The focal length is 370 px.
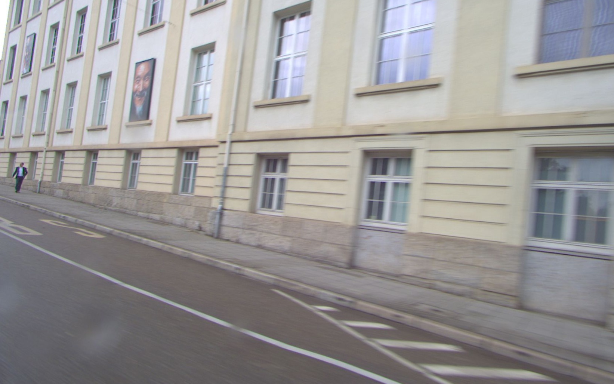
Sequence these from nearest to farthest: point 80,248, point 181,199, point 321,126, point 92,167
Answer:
point 80,248 < point 321,126 < point 181,199 < point 92,167

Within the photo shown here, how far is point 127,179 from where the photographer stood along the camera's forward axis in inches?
754

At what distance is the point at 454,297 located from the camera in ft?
26.0

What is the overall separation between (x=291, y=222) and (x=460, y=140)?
5.23 metres

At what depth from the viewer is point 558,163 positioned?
7.77 m

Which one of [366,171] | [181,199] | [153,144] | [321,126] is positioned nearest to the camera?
[366,171]

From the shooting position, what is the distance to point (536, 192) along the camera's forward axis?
7.91 meters

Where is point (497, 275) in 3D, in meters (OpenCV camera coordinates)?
(4.05, 1.71, 7.68)

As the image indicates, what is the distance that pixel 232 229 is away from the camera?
1272 cm

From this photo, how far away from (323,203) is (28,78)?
101 feet

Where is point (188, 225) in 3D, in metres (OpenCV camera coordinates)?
(-4.85, 1.33, 15.15)

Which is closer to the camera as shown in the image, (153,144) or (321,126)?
(321,126)

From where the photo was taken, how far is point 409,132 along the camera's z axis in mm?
9314

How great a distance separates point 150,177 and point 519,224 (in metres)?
15.4

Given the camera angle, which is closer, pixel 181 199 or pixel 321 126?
pixel 321 126

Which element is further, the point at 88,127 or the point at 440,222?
the point at 88,127

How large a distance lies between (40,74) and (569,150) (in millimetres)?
33600

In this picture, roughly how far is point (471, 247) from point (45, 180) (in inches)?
1075

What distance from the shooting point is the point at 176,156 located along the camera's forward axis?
1638 centimetres

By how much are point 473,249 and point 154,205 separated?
13.7 meters

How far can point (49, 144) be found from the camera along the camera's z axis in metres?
25.4

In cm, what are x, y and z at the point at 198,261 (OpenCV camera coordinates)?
(-264, 163, 901)

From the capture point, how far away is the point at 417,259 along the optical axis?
8.73 metres
